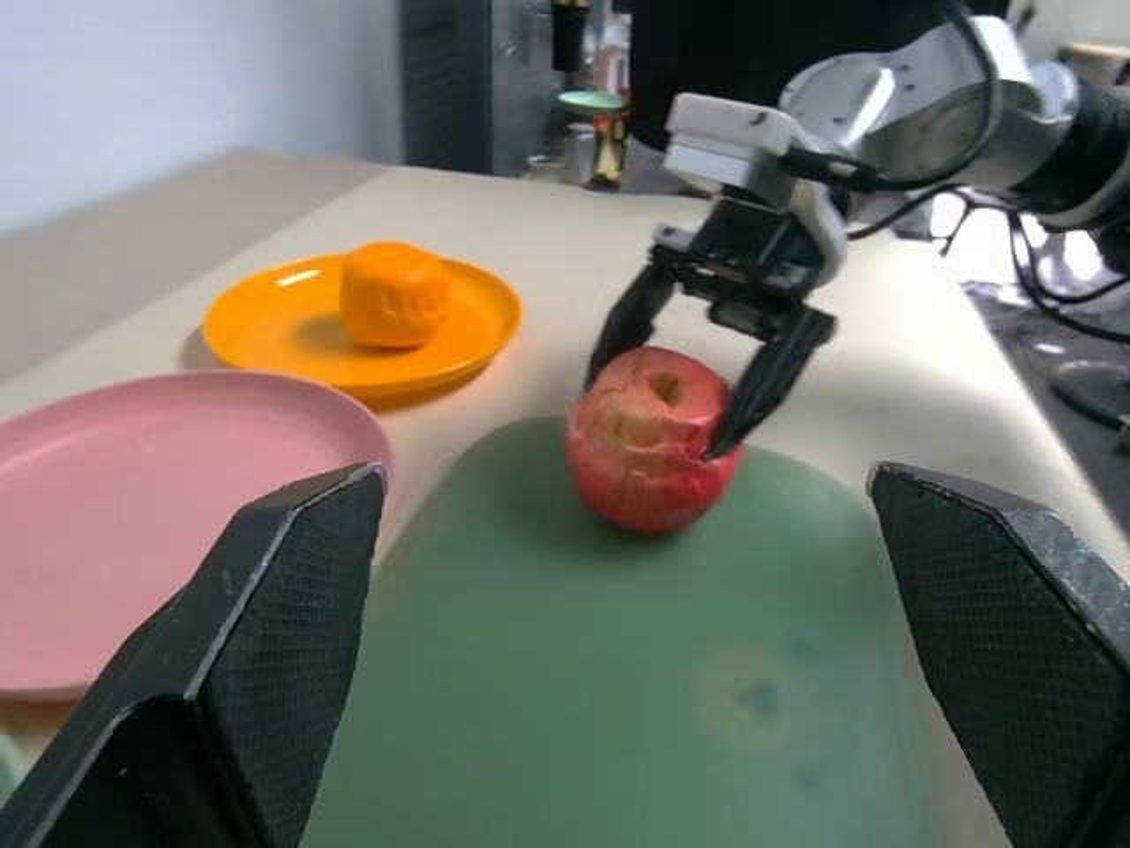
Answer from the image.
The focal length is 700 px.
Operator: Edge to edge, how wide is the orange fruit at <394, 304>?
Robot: 62 millimetres
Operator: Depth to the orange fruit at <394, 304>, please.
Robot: 404 millimetres
